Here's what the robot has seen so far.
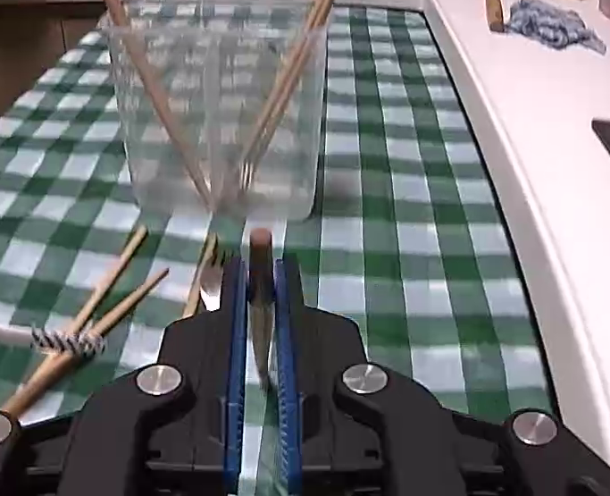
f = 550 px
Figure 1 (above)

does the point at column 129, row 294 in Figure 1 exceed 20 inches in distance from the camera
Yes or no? No.
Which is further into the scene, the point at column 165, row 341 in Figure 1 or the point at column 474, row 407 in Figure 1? The point at column 474, row 407 in Figure 1.
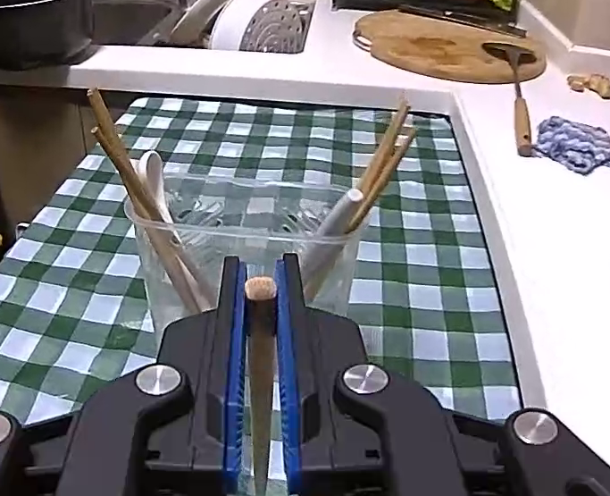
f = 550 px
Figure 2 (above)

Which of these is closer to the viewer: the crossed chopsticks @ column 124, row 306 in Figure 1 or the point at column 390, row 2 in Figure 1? The crossed chopsticks @ column 124, row 306 in Figure 1.
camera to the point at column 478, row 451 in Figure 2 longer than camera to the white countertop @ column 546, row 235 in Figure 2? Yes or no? No.
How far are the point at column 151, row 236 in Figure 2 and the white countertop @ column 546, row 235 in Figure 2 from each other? About 14.3 inches.
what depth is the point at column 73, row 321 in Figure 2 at About 17.9 inches.
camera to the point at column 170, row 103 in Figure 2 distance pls About 31.2 inches.
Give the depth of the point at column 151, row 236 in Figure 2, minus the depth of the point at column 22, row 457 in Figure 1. 10.9 inches.
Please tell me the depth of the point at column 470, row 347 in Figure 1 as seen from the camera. About 13.1 inches.
